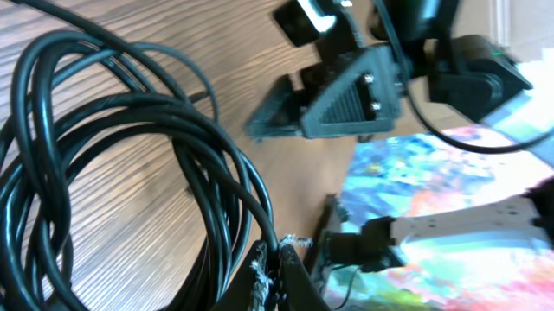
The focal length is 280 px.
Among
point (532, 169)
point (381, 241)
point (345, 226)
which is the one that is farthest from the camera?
point (532, 169)

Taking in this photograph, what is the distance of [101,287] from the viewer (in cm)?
22.7

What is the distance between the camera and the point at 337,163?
30.62 inches

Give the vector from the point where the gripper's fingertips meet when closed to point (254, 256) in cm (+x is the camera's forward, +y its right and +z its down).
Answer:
(-1.6, -0.6, -0.5)

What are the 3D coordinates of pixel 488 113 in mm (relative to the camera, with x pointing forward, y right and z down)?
(283, 214, -43)

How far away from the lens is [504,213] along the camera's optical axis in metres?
0.387

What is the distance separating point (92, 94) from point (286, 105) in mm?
173

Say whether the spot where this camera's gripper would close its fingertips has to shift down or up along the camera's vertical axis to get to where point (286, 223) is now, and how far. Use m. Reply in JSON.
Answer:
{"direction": "down", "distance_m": 0.085}

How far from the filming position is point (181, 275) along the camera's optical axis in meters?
0.295

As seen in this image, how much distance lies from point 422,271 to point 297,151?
1108mm

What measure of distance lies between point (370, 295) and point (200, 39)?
154.3 centimetres

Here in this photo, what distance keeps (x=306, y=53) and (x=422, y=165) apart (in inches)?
24.80

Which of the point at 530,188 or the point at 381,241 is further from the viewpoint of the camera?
the point at 381,241

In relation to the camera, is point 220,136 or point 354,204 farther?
point 354,204

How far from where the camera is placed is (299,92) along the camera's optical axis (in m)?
0.286

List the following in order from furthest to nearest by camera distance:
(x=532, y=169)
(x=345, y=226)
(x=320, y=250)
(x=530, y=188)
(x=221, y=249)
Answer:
(x=532, y=169)
(x=345, y=226)
(x=320, y=250)
(x=530, y=188)
(x=221, y=249)

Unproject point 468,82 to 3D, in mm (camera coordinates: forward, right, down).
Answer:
(261, 179, -69)

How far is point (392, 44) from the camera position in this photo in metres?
0.270

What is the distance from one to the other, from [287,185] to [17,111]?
444 millimetres

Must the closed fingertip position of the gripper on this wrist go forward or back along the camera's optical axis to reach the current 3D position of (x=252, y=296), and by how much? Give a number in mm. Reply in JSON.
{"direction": "back", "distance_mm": 36}

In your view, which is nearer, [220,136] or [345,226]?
[220,136]

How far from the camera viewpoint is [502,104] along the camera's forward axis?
0.276m

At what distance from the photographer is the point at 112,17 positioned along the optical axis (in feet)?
0.873

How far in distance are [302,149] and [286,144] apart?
0.230 ft

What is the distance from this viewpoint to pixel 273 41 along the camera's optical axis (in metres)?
0.547

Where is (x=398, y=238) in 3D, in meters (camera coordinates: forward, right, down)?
(0.463, 0.200, 0.136)

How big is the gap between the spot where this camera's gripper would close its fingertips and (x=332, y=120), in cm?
12.8
